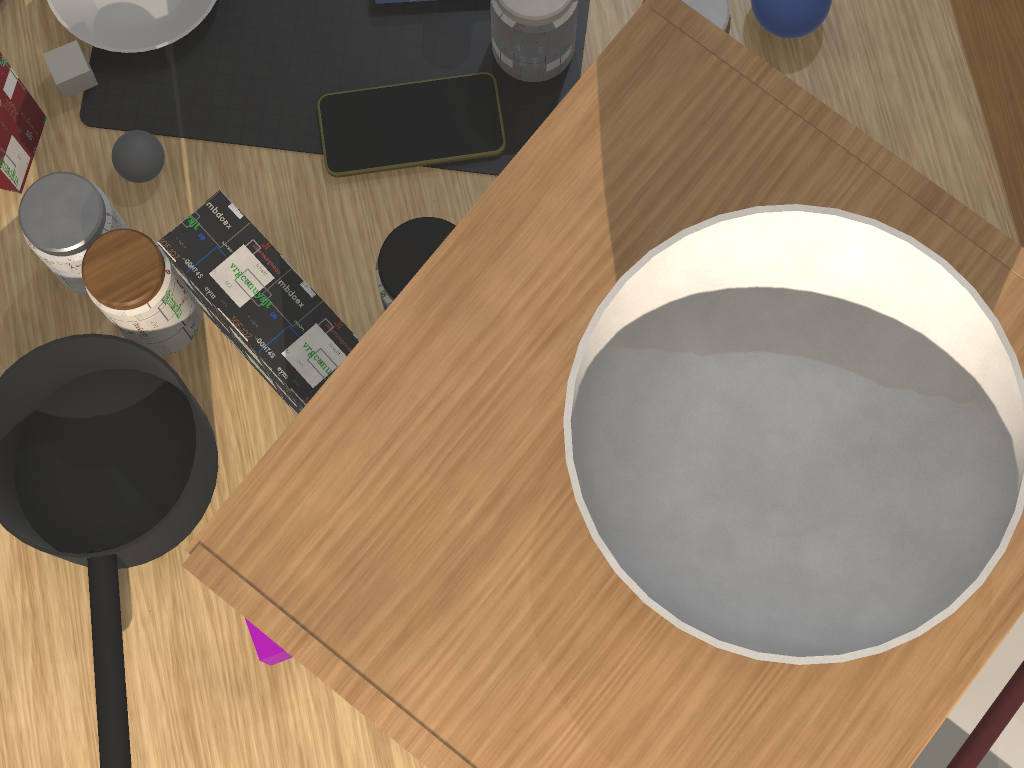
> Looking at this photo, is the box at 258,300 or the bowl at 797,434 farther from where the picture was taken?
box
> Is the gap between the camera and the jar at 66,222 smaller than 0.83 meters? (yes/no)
no
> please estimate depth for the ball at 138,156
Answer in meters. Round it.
1.4
